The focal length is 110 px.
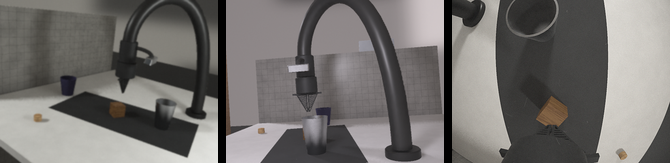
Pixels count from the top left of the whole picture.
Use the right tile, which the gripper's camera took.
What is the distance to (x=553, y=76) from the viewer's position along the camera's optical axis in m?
0.245

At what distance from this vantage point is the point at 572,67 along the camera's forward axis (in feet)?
0.790

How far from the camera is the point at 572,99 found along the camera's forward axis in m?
0.254

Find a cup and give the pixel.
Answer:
[533,18]

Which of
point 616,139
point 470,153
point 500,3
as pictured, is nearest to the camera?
point 500,3

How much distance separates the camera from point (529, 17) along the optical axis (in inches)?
7.17

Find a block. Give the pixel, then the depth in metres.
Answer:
(553, 113), 0.211 metres

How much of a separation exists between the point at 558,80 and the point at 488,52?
0.197 meters

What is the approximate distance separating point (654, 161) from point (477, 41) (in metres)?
2.845

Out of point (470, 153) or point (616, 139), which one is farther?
point (470, 153)

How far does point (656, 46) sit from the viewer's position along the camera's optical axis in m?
0.223

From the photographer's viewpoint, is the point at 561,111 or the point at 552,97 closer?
the point at 561,111

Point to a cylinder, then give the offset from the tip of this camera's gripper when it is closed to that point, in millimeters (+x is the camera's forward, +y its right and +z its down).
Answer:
(622, 155), offset (117, 227, 189)

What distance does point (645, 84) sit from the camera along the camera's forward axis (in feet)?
0.802

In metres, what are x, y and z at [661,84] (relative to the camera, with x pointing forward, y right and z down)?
(0.243, 0.321, 0.010)

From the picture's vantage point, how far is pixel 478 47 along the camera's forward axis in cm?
23.4

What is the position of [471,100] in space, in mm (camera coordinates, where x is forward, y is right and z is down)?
(265, -289, 63)

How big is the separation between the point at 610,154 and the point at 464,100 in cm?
53.7

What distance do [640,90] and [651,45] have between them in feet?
0.443

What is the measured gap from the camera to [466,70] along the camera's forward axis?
0.246 meters
